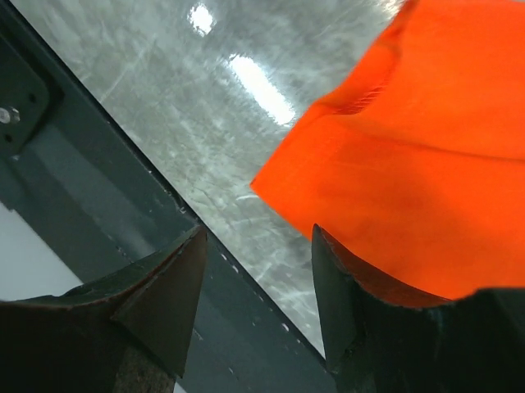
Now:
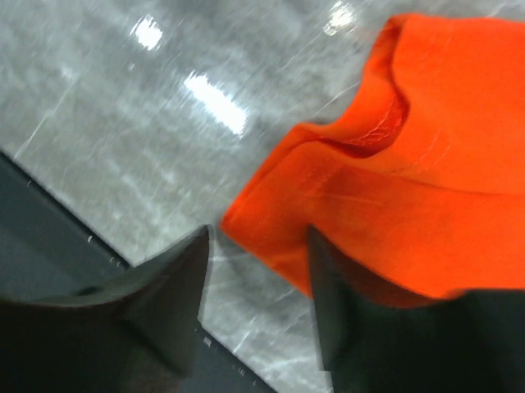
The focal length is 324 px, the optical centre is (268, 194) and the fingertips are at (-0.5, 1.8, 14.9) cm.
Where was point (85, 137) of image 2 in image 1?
[155, 86]
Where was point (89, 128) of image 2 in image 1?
[159, 80]
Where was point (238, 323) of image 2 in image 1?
[262, 255]
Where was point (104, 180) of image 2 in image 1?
[166, 123]
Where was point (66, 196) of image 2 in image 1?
[136, 135]
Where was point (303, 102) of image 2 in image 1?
[334, 65]
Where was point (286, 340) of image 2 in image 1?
[301, 274]
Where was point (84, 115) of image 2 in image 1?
[157, 68]
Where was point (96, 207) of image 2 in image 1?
[157, 146]
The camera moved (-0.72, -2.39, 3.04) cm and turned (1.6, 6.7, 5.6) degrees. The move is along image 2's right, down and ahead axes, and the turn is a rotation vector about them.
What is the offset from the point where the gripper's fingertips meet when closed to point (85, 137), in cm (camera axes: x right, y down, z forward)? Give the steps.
Same point in image 1: (155, 86)
Lens distortion: small
Without the rotation = (155, 86) rotated by (-1.6, -6.7, -5.6) degrees = (102, 105)
Parallax in y = 105 - 137 = -32 px
Pixels from centre = 105 - 194 = -89 px
Depth = (focal length * move down - pixels from centre * move ahead) / parallax = (324 * (-2.39) - (-89) * 3.04) / (-32) = (-774.36 - (-270.56)) / (-32) = -503.8 / (-32) = 15.7 cm
Right of the camera = (x - centre x) * depth / focal length = (85 - 268) * 15.7 / 324 = -8.9 cm
Down from the camera = (y - centre y) * depth / focal length = (137 - 194) * 15.7 / 324 = -2.8 cm
From the fingertips = (right, down, depth) - fingertips = (-8.9, -2.8, 15.7) - (-0.5, 1.8, 14.9) = (-8.4, -4.6, 0.8) cm
Is that point where the fingertips would close? no
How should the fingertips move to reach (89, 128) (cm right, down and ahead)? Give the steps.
Same point in image 1: (159, 80)
Lens distortion: small
Without the rotation = (159, 80) rotated by (-1.6, -6.7, -5.6) degrees = (105, 98)
Parallax in y = 98 - 128 = -30 px
Pixels from centre = 98 - 194 = -96 px
Depth = (focal length * move down - pixels from centre * move ahead) / parallax = (324 * (-2.39) - (-96) * 3.04) / (-30) = (-774.36 - (-291.84)) / (-30) = -482.52 / (-30) = 16.1 cm
Right of the camera = (x - centre x) * depth / focal length = (89 - 268) * 16.1 / 324 = -8.9 cm
Down from the camera = (y - centre y) * depth / focal length = (128 - 194) * 16.1 / 324 = -3.3 cm
From the fingertips = (right, down, depth) - fingertips = (-8.9, -3.3, 16.1) - (-0.5, 1.8, 14.9) = (-8.4, -5.1, 1.2) cm
Is that point where the fingertips would close? no
